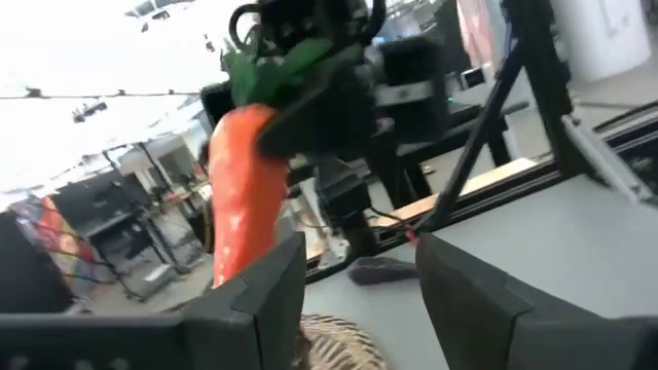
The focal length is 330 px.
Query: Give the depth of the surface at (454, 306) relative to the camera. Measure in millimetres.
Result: 79
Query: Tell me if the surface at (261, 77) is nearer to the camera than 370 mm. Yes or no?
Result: Yes
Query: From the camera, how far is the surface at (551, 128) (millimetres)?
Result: 496
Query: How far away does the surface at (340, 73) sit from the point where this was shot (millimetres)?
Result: 187
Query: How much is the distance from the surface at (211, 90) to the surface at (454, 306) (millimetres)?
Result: 224
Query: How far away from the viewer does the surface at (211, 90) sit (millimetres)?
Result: 242
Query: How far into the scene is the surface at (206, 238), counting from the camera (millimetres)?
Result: 3879
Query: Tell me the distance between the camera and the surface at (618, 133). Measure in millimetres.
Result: 544
